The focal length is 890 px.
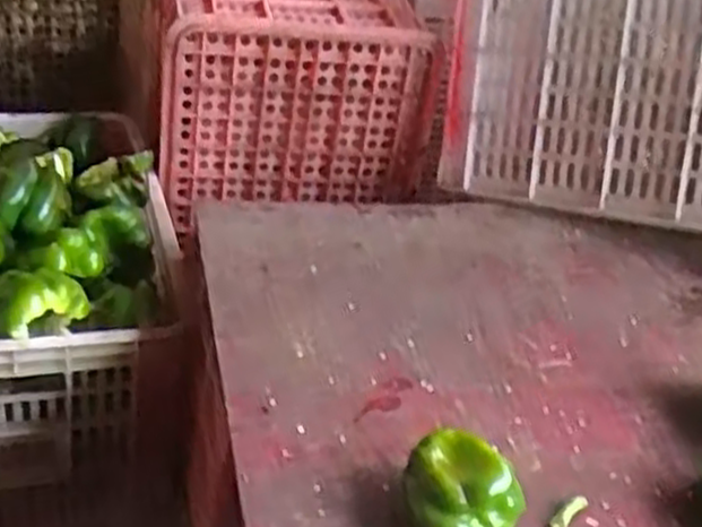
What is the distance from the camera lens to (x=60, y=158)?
114.6 cm

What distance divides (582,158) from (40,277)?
2.052 feet

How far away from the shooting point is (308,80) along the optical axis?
3.713 feet

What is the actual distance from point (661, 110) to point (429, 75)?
0.982ft

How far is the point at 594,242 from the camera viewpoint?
3.350 feet

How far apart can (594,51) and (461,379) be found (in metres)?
0.447

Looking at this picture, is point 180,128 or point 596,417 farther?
point 180,128

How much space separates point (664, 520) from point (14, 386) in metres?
0.606

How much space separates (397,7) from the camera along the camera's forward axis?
1211mm

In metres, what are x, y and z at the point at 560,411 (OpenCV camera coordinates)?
(0.177, 0.125, 0.776)

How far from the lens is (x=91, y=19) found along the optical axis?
1.653m

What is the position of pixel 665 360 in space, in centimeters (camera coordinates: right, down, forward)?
(29.3, 9.0, 85.8)

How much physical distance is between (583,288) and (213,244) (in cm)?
38.3

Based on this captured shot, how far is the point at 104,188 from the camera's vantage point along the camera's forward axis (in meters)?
1.119

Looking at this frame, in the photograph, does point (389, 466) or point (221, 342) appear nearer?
point (389, 466)

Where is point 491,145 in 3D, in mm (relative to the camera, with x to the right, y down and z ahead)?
(168, -142, 1076)

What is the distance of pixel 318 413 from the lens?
2.373 ft

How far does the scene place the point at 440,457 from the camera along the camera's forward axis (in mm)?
645

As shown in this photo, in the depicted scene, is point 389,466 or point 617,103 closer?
point 389,466

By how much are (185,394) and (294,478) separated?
0.288 meters

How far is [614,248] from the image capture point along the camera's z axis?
3.344 feet

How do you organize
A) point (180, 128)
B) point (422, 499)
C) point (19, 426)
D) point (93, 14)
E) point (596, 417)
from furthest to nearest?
point (93, 14) → point (180, 128) → point (19, 426) → point (596, 417) → point (422, 499)

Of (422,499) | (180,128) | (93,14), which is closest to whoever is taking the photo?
(422,499)
